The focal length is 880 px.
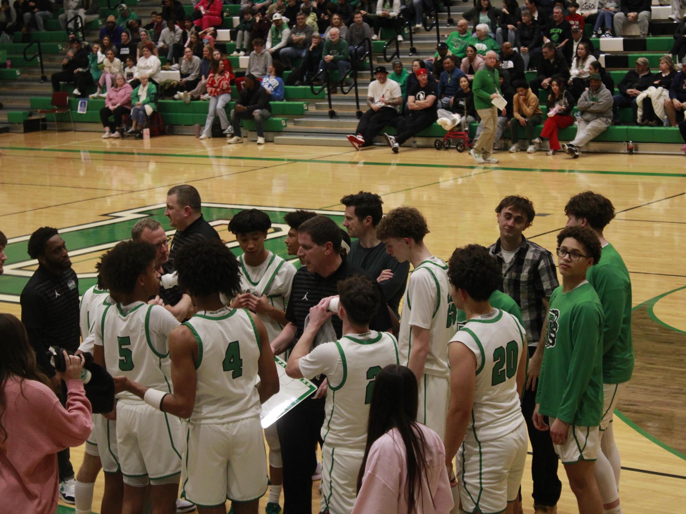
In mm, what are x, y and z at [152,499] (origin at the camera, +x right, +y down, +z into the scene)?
(-801, 1017, 3695)

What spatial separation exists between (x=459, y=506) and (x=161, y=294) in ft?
6.48

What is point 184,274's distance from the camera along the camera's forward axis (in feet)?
11.0

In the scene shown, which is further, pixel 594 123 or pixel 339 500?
pixel 594 123

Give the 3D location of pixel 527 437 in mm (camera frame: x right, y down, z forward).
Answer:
(734, 720, 3504)

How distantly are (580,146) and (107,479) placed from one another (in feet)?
42.7

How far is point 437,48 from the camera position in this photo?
17276 mm

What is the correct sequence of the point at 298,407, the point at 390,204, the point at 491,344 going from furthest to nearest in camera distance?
1. the point at 390,204
2. the point at 298,407
3. the point at 491,344

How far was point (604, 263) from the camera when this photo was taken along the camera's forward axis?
383 centimetres

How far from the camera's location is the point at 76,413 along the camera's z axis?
3.07 metres

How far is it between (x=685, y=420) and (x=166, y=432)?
3.16 meters

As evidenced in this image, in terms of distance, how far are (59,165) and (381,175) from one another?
6743 mm

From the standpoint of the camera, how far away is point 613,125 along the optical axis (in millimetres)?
15698

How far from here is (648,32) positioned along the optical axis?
18015 mm

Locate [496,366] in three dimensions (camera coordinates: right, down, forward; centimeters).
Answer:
(59, 42, 338)

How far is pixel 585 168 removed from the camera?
14037 millimetres

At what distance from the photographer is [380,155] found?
1642 cm

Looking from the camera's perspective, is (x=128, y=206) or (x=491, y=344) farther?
(x=128, y=206)

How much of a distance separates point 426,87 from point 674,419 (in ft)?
40.4

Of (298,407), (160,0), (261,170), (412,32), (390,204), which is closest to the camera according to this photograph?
(298,407)

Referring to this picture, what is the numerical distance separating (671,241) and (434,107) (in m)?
7.94

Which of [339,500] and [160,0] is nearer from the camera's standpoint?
[339,500]

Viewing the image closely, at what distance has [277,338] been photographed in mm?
4341
